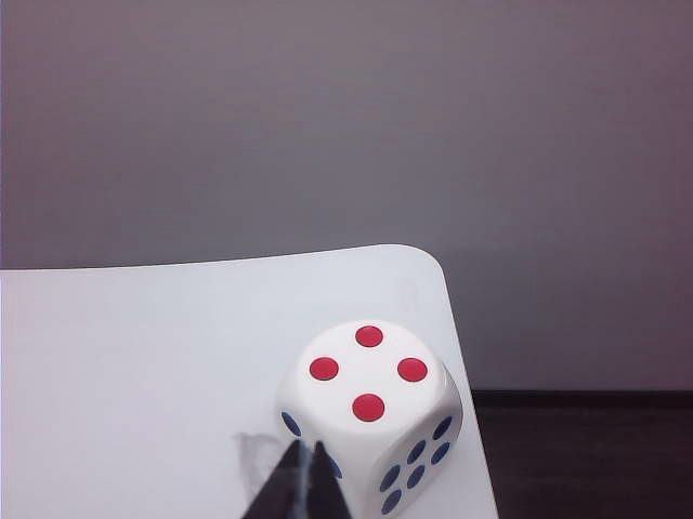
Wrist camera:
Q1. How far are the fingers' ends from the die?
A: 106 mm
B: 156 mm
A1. B: 156 mm

